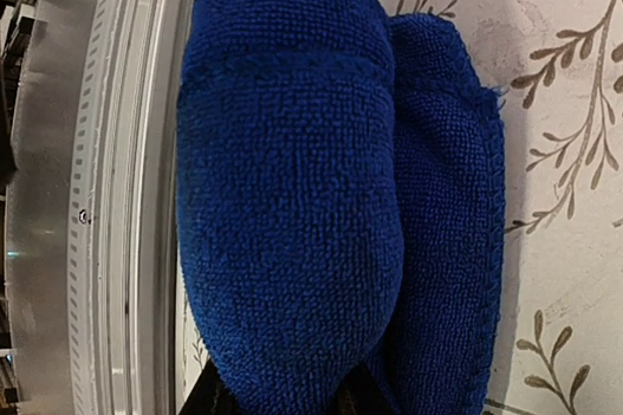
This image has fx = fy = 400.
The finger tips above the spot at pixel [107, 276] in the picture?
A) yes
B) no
B
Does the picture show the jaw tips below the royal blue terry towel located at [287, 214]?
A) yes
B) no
A
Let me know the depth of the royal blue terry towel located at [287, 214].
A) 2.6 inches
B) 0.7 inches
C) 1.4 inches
A
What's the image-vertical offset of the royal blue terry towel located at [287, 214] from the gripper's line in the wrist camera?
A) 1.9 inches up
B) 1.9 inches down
A
